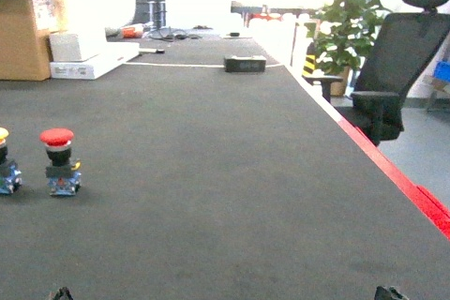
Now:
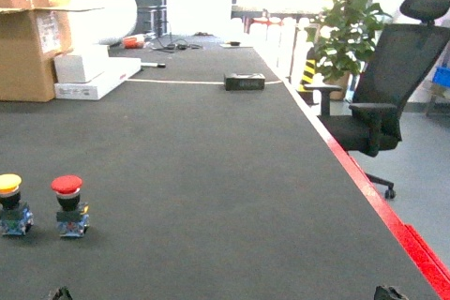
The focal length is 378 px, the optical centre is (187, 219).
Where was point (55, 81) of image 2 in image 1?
[51, 59]
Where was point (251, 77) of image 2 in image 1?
[252, 58]
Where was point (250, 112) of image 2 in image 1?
[251, 89]
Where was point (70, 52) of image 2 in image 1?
[66, 31]
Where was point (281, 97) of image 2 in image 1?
[283, 77]
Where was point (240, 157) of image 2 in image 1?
[241, 127]
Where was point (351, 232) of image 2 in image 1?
[360, 193]
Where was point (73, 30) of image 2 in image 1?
[69, 10]
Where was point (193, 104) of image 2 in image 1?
[192, 83]
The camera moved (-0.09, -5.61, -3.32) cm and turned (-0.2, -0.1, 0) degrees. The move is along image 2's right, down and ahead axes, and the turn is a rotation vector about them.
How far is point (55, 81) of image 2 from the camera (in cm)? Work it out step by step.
Match in image 1: (51, 59)
Lens distortion: small
With the camera's turn undone = (51, 59) rotated by (0.2, 0.1, 0) degrees = (52, 58)
Shift in y = 58 - 81 = -23 px
Pixels from centre = 58 - 219 = -161 px
Depth = (focal length * move down - pixels from centre * move ahead) / shift = (378 * (-5.61) - (-161) * (-3.32)) / (-23) = (-2120.58 - 534.52) / (-23) = -2655.1 / (-23) = 115.4 cm
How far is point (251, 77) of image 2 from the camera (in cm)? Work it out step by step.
Match in image 1: (252, 58)
Lens distortion: small
With the camera's turn undone = (252, 58) rotated by (0.2, 0.1, 0) degrees = (253, 56)
Shift in y = 56 - 77 = -21 px
Pixels from centre = 56 - 219 = -163 px
Depth = (focal length * move down - pixels from centre * move ahead) / shift = (378 * (-5.61) - (-163) * (-3.32)) / (-21) = (-2120.58 - 541.16) / (-21) = -2661.74 / (-21) = 126.7 cm
